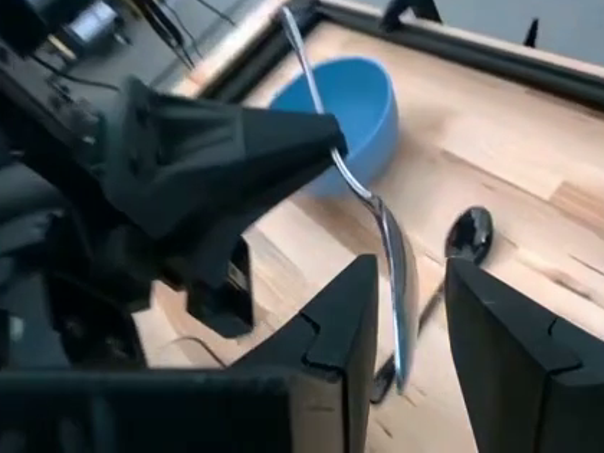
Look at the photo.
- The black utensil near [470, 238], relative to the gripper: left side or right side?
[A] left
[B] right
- [B]
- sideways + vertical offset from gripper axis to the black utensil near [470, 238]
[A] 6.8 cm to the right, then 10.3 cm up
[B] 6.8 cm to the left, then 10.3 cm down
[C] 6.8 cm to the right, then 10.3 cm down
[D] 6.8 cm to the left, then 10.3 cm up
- [C]
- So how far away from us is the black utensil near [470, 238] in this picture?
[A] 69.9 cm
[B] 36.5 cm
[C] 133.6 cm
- [B]
